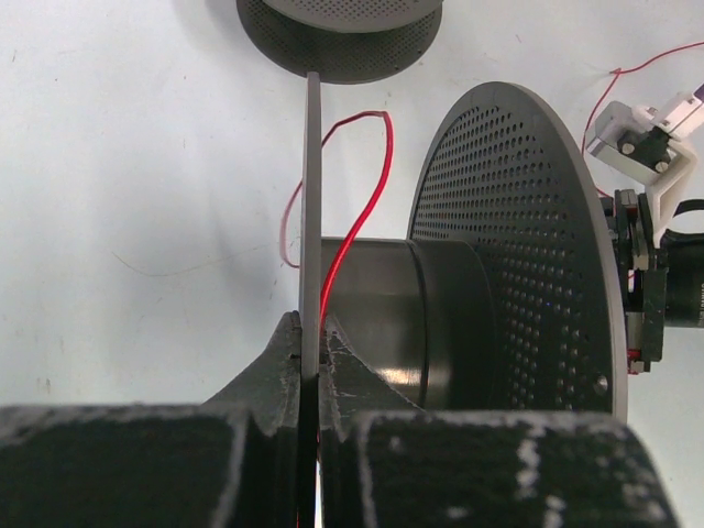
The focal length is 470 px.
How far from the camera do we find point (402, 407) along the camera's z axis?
8.1 cm

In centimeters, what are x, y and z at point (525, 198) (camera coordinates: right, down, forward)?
(4.9, -1.9, 14.0)

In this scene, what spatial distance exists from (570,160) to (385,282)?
6.8 cm

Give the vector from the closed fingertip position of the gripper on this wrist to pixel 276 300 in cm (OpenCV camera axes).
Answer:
(-4.6, 0.9, 21.2)

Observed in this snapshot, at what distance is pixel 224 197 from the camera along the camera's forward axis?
0.380m

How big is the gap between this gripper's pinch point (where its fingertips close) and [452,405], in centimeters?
5.2

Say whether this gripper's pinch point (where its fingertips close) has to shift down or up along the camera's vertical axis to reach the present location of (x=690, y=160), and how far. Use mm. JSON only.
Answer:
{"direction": "up", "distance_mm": 73}

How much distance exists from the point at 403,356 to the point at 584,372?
5.6cm

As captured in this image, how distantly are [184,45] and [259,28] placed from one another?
70 mm

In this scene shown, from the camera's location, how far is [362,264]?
0.167 m

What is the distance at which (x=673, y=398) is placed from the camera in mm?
380

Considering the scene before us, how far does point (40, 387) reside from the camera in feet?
1.045

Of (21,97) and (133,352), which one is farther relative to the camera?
(21,97)

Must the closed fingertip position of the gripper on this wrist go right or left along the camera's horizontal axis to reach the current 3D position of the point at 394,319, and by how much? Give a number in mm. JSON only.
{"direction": "right", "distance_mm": 26}

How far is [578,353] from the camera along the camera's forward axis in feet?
0.373

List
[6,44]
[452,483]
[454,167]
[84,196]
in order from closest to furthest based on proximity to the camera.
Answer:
[452,483]
[454,167]
[84,196]
[6,44]

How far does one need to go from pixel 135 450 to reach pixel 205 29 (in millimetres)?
474

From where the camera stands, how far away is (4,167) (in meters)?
0.362

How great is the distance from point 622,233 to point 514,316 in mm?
181

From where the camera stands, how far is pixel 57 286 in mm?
341

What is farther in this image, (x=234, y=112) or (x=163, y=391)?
(x=234, y=112)

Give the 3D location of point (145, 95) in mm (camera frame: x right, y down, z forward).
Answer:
(-180, -147, 398)

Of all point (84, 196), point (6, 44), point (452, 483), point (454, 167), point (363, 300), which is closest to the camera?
point (452, 483)

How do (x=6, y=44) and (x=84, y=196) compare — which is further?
(x=6, y=44)

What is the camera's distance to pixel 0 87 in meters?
0.383

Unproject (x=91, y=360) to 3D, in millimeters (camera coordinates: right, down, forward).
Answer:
(-189, 70, 329)

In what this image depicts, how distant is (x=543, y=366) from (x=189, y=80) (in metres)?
0.391
